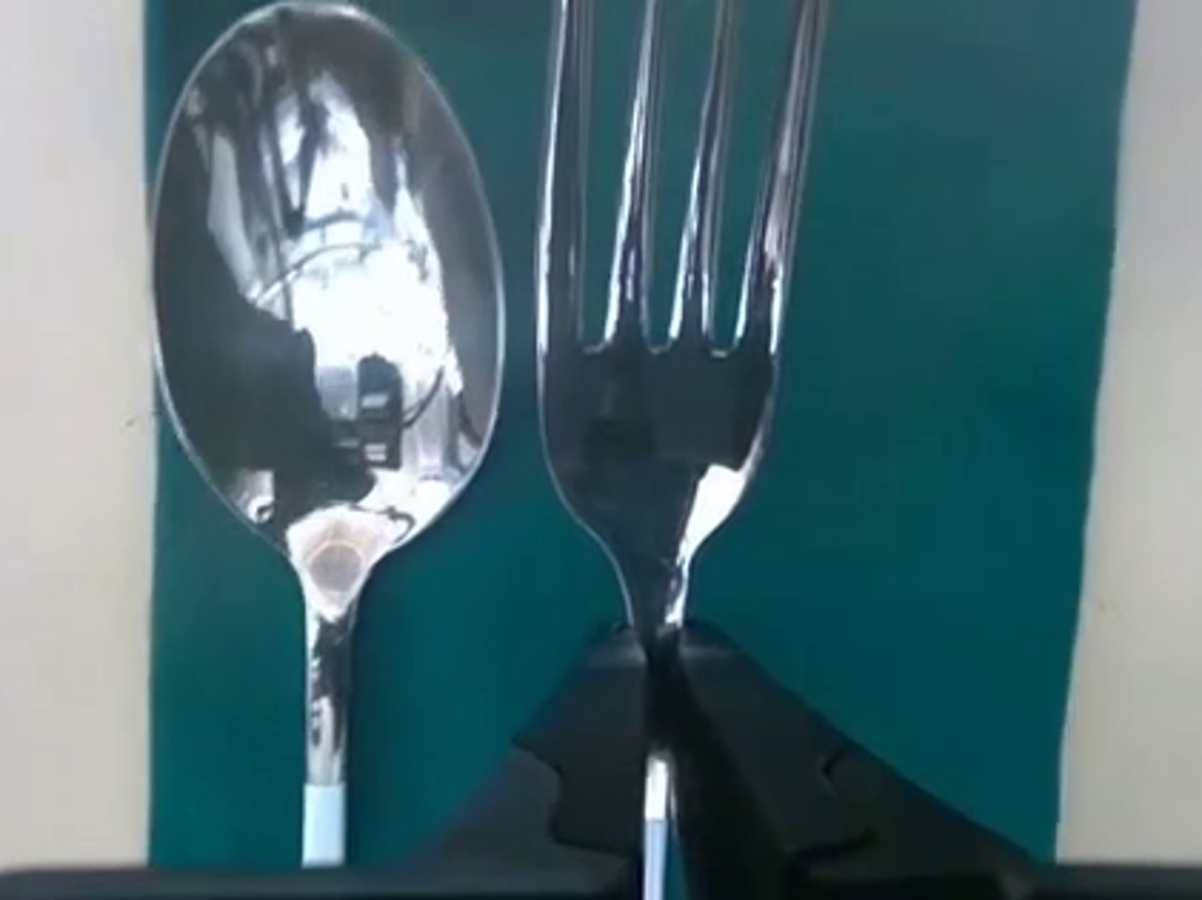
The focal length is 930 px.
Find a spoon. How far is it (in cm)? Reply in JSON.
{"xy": [326, 261], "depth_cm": 11.5}
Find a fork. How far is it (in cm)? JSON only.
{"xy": [655, 398], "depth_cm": 11.6}
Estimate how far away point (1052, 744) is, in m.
0.13
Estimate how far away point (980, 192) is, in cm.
12.1
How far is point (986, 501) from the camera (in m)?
0.12
